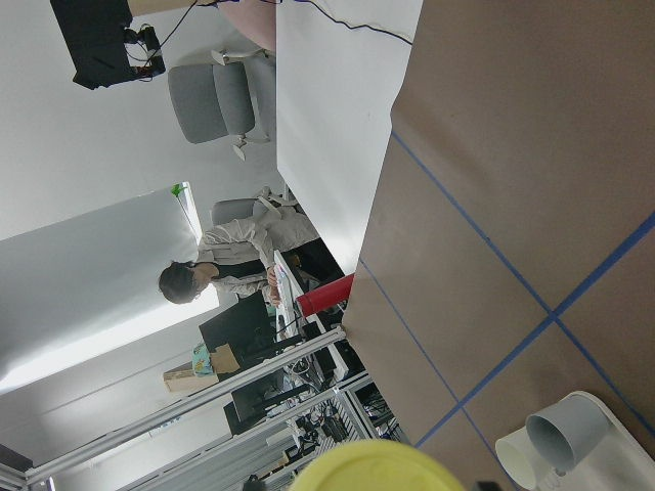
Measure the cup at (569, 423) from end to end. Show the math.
Actual size ≈ 9.7 cm
Endpoints: (540, 453), (592, 401)
Size in the image = √((592 - 540)² + (453 - 401)²) = 74 px
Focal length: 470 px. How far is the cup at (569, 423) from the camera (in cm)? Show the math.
Distance = focal length · actual size / size in the image = 470 · 9.7 / 74 = 61.6 cm
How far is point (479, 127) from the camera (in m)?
0.635
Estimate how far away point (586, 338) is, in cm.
60.1
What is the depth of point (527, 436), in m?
0.661
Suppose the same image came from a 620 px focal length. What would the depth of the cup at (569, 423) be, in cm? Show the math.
Distance = focal length · actual size / size in the image = 620 · 9.7 / 74 = 81.3 cm
